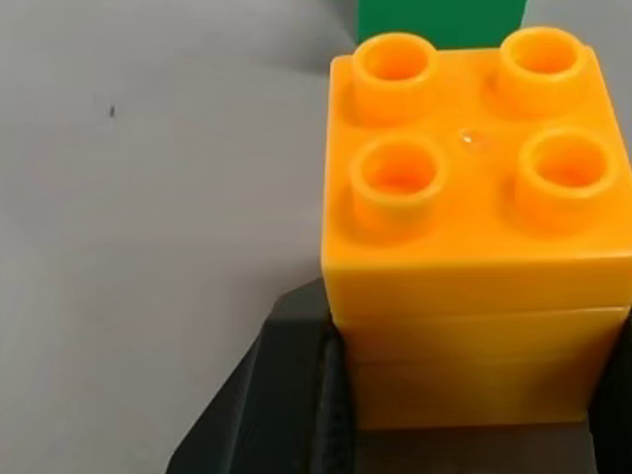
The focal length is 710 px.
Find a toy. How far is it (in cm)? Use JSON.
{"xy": [490, 242], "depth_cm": 7.0}
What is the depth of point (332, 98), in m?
0.084
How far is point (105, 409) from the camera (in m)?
0.090
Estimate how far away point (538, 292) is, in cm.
7.3
